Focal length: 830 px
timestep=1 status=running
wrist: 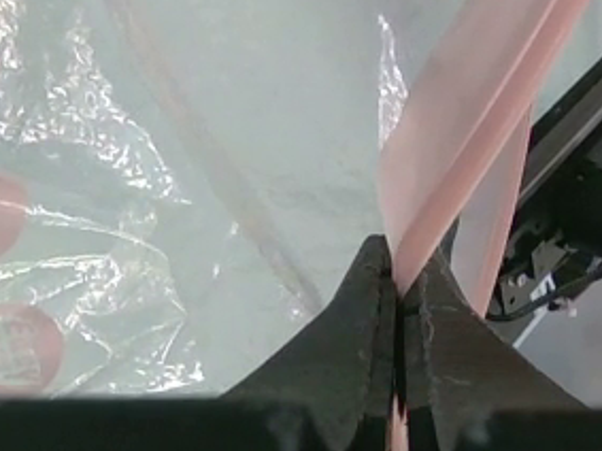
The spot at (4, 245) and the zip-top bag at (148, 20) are 0.092 meters apart.
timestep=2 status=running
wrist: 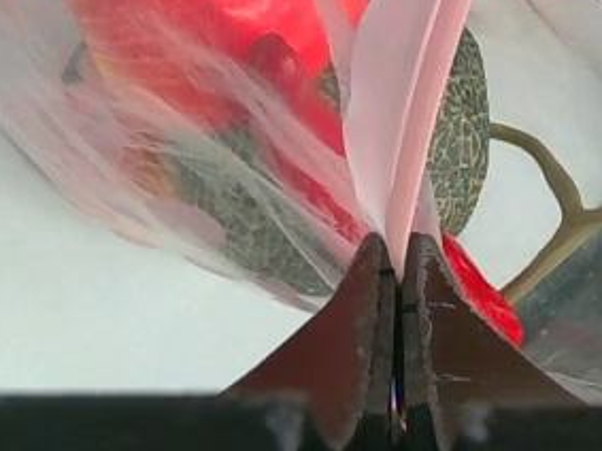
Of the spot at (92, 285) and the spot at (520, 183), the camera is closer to the spot at (92, 285).
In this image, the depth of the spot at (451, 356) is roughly 0.090 meters.
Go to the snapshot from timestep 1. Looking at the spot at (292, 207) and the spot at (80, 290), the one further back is the spot at (292, 207).
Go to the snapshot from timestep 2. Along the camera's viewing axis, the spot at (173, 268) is 0.411 meters out.
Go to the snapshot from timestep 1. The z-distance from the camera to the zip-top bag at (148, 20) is 0.296 meters.
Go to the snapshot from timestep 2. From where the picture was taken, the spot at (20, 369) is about 0.385 meters away.
